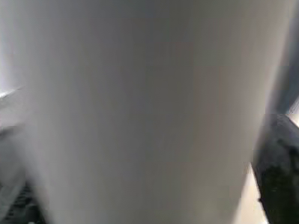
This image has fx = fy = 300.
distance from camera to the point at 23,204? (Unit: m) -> The depth is 0.060 metres.
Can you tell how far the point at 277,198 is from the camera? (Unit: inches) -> Somewhere near 2.7 inches.
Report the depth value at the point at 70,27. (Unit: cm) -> Roughly 4.2 centimetres.
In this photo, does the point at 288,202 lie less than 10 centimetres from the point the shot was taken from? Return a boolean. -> true
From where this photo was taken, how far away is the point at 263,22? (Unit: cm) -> Depth: 4.5 centimetres.
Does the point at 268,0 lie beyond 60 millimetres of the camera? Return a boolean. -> false
